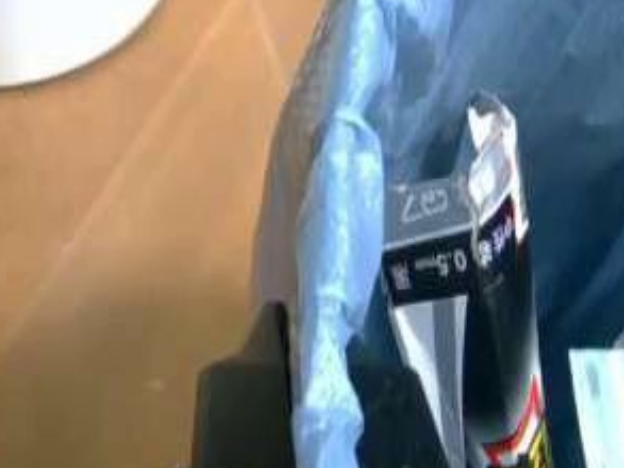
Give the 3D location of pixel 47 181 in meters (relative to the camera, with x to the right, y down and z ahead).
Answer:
(-0.188, -0.028, 0.479)

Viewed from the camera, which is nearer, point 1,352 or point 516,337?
point 516,337

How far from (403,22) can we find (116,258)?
1.203 feet

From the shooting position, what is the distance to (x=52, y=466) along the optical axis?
39.0 centimetres

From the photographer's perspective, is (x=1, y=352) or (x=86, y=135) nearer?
(x=1, y=352)

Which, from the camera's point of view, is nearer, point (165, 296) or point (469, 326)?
point (469, 326)

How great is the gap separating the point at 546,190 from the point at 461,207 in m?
0.078

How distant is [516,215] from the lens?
159 mm

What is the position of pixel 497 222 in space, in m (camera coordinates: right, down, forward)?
(0.040, -0.001, 0.155)

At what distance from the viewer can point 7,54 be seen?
0.481m

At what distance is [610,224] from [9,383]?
338 mm

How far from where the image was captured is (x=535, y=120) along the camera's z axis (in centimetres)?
20.4

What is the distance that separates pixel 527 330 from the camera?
16.3 cm

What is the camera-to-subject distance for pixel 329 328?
10.0 centimetres

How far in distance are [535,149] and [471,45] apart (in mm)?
42

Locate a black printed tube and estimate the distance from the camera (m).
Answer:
(495,375), 0.159 m

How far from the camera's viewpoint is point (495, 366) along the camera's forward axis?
159mm

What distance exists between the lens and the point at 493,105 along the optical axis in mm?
162
